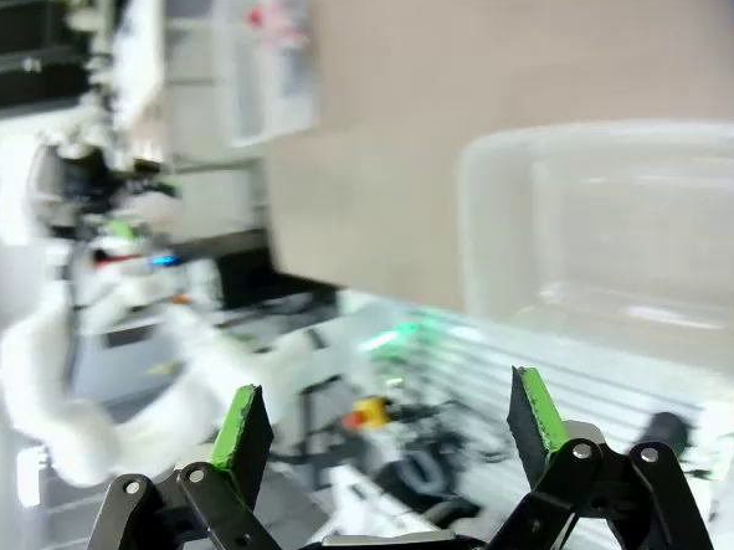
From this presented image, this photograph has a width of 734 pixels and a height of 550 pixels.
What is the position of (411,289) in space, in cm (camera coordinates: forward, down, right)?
(68.0, 2.2, 6.8)

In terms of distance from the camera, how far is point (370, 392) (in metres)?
0.96

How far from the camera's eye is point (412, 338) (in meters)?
0.92

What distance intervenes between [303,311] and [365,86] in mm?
2000

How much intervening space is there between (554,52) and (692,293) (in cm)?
28.1

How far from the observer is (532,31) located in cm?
41.8

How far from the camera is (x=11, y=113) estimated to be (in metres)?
3.20

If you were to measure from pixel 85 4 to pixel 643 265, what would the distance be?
437.9 cm

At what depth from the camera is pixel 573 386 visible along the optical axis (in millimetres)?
642

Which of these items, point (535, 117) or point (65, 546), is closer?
point (535, 117)

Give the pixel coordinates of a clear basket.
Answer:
(620,225)

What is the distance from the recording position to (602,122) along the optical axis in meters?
0.39

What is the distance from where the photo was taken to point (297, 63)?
769mm

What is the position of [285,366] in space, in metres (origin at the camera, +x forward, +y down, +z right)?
(0.807, 0.168, -0.151)

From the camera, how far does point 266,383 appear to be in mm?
781

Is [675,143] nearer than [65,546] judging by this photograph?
Yes

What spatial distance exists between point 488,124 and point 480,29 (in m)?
0.12
